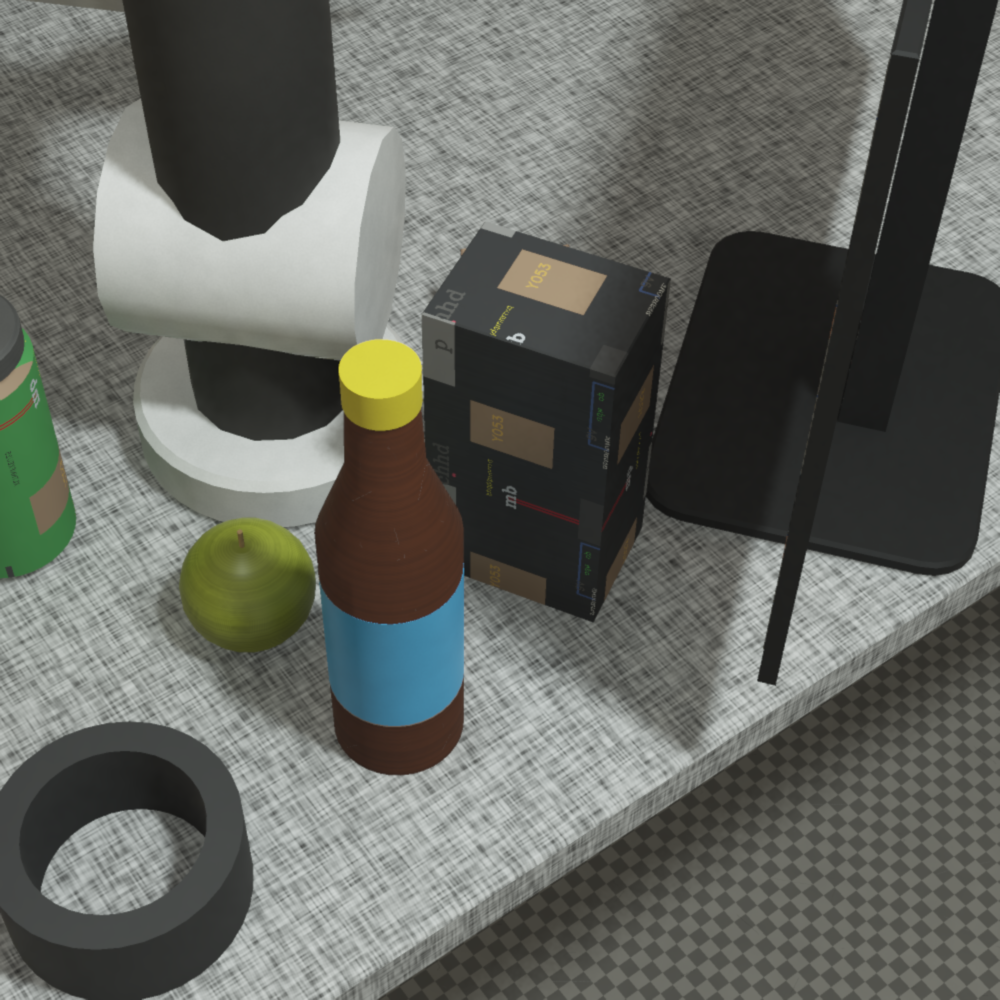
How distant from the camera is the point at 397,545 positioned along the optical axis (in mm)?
697

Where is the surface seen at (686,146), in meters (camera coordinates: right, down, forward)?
(0.114, -0.216, 1.102)

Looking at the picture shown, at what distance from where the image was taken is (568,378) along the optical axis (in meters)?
0.751

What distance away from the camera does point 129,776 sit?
0.778 meters

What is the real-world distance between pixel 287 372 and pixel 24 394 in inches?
4.91

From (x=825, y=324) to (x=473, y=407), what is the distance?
28.1cm

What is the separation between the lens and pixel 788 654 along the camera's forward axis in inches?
33.80

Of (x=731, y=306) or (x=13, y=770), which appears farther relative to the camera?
(x=731, y=306)

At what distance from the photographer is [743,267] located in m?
1.018

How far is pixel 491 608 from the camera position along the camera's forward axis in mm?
874

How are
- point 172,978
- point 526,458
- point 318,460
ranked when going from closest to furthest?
point 172,978
point 526,458
point 318,460

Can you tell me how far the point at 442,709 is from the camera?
78.7 cm

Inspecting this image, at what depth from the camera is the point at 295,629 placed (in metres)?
0.837

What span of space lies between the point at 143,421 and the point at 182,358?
4.5cm

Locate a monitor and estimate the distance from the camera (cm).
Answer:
[777,344], 97.9 cm

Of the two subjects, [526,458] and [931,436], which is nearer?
[526,458]

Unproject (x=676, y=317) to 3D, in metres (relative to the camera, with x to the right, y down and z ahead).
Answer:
(0.098, -0.102, 1.006)

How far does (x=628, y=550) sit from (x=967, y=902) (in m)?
0.843
